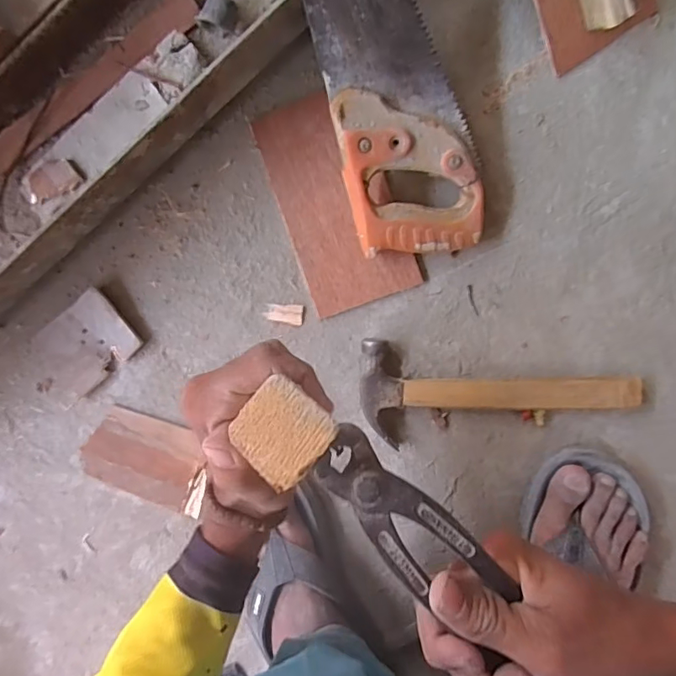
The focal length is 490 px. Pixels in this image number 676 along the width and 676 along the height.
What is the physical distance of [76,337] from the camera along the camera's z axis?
48.8 cm

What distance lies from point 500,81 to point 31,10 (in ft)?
1.278

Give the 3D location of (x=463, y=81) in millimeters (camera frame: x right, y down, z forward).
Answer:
(114, -232, 446)

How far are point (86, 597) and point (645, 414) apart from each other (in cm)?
59.4

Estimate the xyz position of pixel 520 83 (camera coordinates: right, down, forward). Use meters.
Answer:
(0.163, -0.227, 0.440)

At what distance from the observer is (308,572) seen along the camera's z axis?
451 millimetres

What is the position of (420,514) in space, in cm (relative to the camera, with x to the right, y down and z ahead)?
(3.7, 7.9, 22.0)

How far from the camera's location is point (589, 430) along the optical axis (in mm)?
462

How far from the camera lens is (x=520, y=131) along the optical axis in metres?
0.444

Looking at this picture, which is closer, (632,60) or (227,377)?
(227,377)

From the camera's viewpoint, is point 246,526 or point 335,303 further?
point 335,303

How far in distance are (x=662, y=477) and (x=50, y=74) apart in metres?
0.655

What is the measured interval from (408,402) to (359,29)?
0.313 m

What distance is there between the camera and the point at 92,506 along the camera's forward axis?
509 mm

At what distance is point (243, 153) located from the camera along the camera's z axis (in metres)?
0.465

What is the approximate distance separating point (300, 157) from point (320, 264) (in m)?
0.100

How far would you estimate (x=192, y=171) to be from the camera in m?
0.470

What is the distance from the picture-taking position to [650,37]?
1.405 ft

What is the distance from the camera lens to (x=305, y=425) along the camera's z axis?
0.201 m

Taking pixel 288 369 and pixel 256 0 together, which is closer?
pixel 288 369

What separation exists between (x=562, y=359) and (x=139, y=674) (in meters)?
0.403
